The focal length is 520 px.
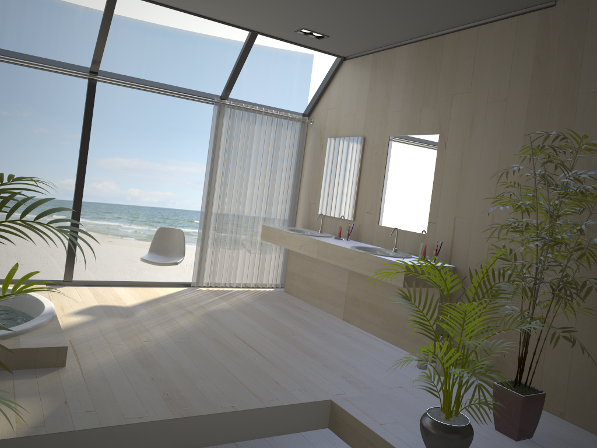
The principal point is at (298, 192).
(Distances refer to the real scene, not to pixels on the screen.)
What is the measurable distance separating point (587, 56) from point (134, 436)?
11.5 feet

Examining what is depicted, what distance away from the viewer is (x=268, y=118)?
5.99 meters

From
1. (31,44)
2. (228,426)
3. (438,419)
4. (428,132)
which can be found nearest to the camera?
(438,419)

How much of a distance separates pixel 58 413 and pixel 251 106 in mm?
3946

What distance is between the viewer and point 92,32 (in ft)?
47.6

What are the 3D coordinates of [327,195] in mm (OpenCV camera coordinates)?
(328, 23, 5749)

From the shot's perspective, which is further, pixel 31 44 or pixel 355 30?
pixel 31 44

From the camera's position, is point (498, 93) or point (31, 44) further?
point (31, 44)

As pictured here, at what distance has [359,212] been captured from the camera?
5265 mm

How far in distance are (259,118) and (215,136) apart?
0.59m

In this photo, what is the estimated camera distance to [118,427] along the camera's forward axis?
8.09 ft

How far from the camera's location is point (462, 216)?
4.11 m

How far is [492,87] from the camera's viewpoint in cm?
399

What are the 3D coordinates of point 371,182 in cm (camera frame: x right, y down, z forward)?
(72, -11, 515)

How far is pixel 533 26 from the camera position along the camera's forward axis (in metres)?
3.74

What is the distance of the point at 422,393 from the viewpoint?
11.1ft

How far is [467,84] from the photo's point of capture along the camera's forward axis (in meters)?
4.21

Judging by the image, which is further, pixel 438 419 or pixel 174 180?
pixel 174 180

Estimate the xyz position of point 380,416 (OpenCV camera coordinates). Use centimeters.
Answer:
(47, 128, 295)

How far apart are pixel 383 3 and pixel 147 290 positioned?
356 cm

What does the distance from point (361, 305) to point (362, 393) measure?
1637 millimetres

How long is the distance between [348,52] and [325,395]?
367 cm

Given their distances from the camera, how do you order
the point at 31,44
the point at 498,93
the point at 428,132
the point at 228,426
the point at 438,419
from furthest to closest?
the point at 31,44
the point at 428,132
the point at 498,93
the point at 228,426
the point at 438,419
